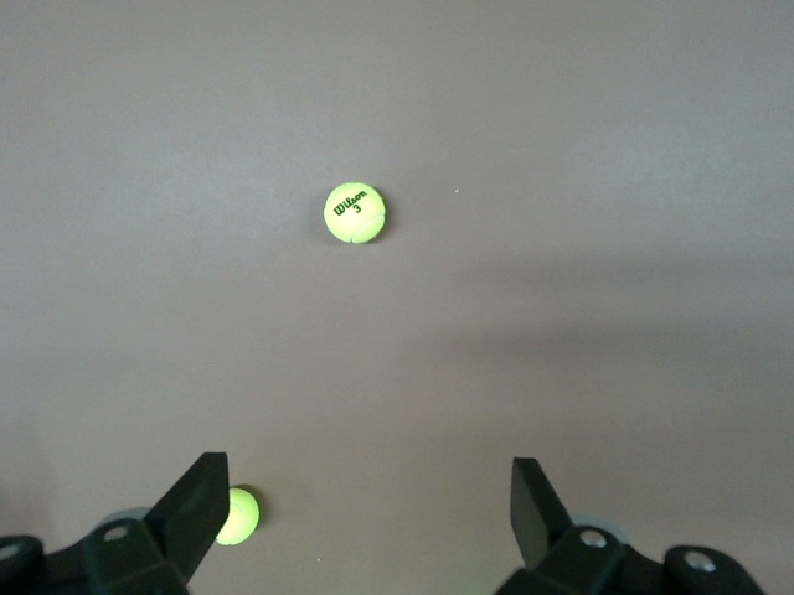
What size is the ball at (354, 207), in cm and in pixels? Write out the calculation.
Physical span ≈ 6.7 cm
Edges: (354, 182), (354, 243)
Span in pixels = 243 - 182 = 61 px
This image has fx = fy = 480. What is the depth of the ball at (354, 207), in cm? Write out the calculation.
Depth = focal length × physical span / span in pixels = 480 × 6.7 / 61 = 52.7 cm
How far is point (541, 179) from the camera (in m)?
0.574
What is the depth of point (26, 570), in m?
0.096
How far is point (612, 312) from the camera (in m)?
0.599
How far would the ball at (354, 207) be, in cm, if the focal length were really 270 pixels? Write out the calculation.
Depth = focal length × physical span / span in pixels = 270 × 6.7 / 61 = 29.7 cm
